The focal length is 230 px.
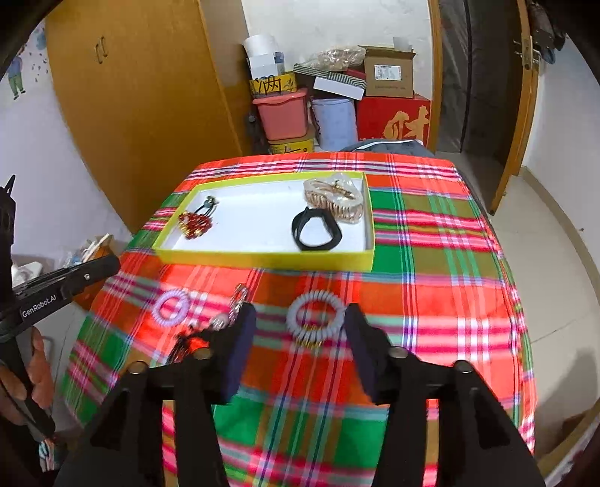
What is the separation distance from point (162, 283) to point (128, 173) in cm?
85.1

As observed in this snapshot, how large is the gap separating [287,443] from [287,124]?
3.343ft

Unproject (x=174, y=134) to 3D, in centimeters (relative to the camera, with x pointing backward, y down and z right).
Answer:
(-66.4, -42.1, -44.6)

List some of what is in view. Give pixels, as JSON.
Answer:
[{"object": "black cord", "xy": [209, 203]}, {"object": "black band", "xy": [317, 229]}, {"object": "white coil ring", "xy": [317, 317]}, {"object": "lilac coil ring", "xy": [171, 307]}]

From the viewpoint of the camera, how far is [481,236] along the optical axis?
0.776 ft

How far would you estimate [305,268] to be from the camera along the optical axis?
0.809 feet

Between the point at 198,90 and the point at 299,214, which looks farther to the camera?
the point at 198,90

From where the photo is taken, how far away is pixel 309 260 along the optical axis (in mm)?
235

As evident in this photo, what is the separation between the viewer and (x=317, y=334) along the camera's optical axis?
0.626 feet

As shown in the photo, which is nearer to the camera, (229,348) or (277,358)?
(229,348)

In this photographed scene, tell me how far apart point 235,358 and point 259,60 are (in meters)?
1.035

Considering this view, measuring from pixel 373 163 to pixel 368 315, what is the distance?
11.52 inches

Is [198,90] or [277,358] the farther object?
[198,90]

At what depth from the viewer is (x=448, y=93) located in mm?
1058

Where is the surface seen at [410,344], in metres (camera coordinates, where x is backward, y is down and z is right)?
(-0.178, 0.084, 0.101)

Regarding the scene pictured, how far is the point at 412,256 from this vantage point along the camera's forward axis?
0.784ft

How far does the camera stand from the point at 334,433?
0.139 meters

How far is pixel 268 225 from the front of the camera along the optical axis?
12.11 inches
